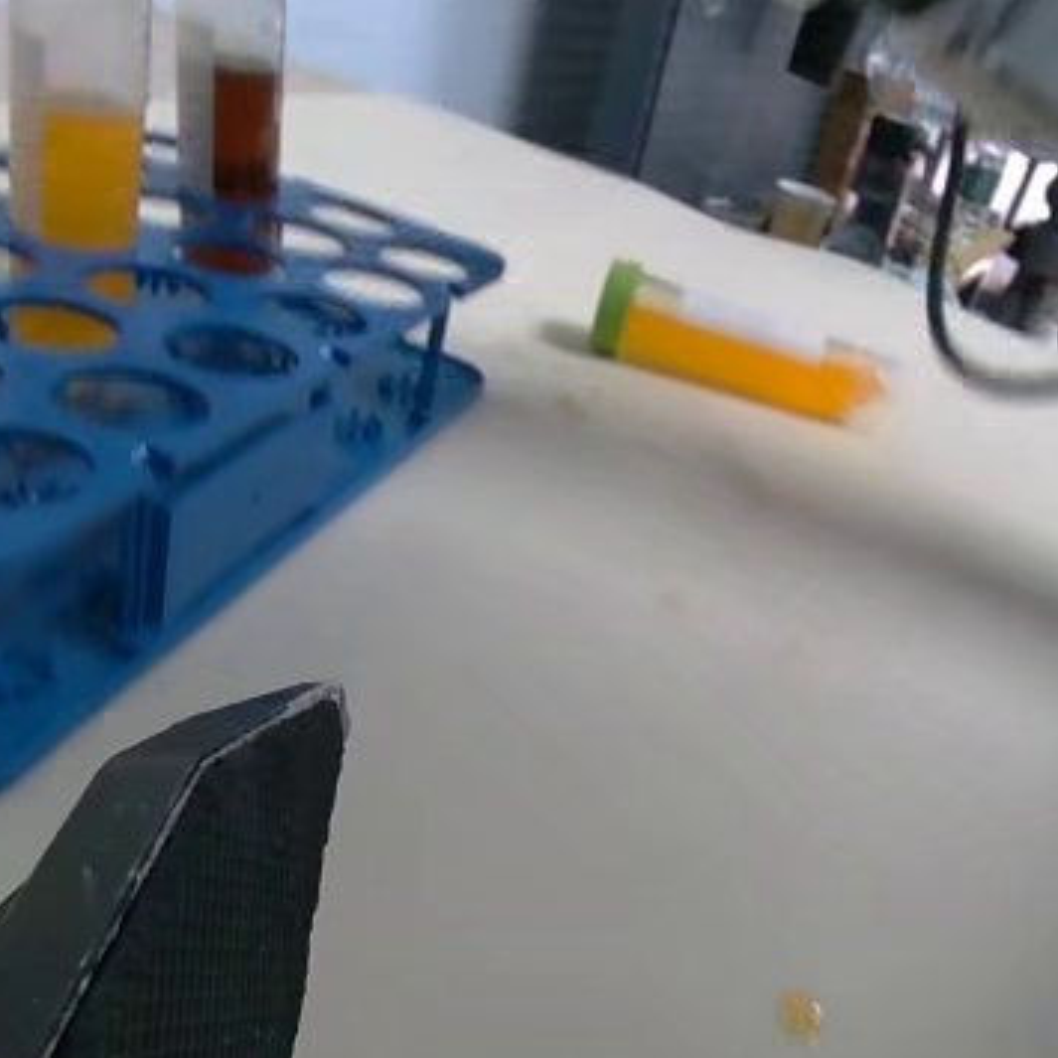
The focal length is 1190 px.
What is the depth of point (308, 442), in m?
0.260
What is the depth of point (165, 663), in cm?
22.5
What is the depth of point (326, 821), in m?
0.095
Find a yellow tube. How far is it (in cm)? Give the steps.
Pixel: (672, 332)
Endpoints: (604, 303), (865, 404)
Size in pixels = √((865 − 604)² + (404 − 303)²) = 280 px
Real size ≈ 10.5 cm
Depth = focal length × real size ÷ size in pixels = 1190 × 10.5 ÷ 280 = 44.6 cm
